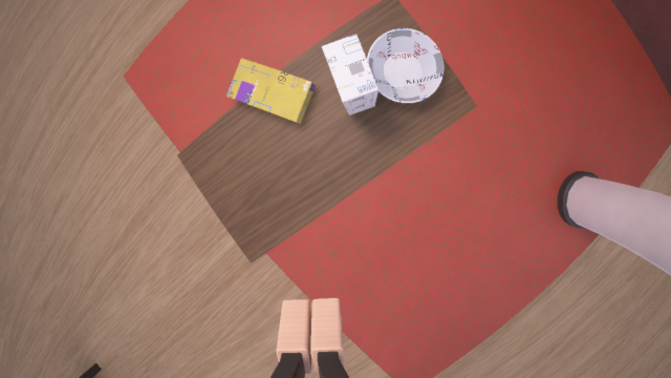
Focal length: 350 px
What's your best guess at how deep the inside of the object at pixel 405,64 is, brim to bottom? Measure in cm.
approximately 3.8 cm
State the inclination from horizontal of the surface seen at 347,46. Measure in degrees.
approximately 0°
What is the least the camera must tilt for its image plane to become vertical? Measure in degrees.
approximately 81°
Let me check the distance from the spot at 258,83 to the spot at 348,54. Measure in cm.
approximately 17.4 cm
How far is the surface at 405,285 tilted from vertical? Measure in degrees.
approximately 90°
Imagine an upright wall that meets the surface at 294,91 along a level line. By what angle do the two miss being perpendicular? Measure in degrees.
approximately 0°
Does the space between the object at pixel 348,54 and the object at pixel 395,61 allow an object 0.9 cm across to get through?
no
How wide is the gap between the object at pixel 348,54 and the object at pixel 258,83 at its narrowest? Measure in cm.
approximately 3.1 cm
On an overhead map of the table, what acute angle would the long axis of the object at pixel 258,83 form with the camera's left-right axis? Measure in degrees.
approximately 22°
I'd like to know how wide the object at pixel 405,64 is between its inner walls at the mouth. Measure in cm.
approximately 9.7 cm
